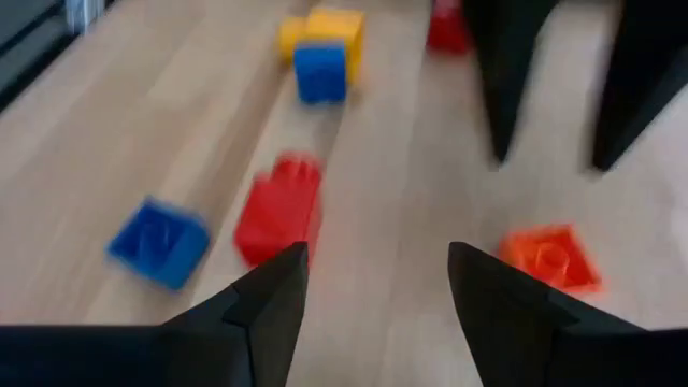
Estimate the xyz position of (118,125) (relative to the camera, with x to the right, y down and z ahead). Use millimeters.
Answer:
(-151, -46, 230)

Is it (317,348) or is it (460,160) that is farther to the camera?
(460,160)

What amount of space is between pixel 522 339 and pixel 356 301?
10.2cm

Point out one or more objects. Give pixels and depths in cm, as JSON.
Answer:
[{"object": "blue block", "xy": [159, 242], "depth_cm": 16.1}, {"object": "red block", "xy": [280, 206], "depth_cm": 15.6}]

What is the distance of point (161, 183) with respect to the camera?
8.02 inches

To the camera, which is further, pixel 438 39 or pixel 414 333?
pixel 438 39

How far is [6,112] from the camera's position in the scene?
9.43 inches

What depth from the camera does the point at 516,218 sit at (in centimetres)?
18.6

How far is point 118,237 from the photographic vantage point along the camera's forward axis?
160 millimetres

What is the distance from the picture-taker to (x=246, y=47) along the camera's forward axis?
10.73 inches

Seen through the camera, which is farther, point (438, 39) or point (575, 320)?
point (438, 39)

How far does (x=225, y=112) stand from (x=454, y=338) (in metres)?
0.193

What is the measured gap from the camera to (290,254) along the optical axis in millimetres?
95

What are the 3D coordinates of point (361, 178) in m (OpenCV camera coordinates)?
(0.009, -0.009, 0.202)

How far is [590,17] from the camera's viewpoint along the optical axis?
286mm

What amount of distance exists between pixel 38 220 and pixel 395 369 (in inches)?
8.09

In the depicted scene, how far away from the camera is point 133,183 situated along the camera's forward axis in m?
0.204

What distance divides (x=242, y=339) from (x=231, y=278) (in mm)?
122
